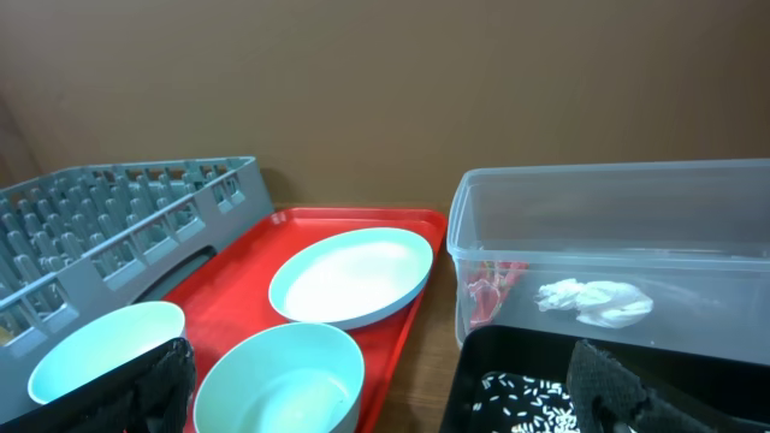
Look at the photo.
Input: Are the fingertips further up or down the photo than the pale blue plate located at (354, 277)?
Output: The fingertips are further down in the photo.
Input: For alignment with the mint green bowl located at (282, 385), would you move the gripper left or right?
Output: I'm going with left.
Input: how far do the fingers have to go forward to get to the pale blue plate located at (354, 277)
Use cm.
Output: Roughly 31.7 centimeters ahead of the tips.
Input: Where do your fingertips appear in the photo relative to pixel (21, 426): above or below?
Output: In the photo, the fingertips are above pixel (21, 426).
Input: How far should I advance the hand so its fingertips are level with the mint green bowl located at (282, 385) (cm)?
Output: Still 15.9 centimeters.
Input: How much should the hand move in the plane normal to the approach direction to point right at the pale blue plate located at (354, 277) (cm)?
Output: To line the gripper up with the pale blue plate located at (354, 277) in its own frame, it should move 3.4 centimeters to the left and 18.6 centimeters down.
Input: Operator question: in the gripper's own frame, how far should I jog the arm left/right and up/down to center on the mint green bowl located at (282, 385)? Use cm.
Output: Move the gripper 8.2 centimeters to the left and 18.8 centimeters down.
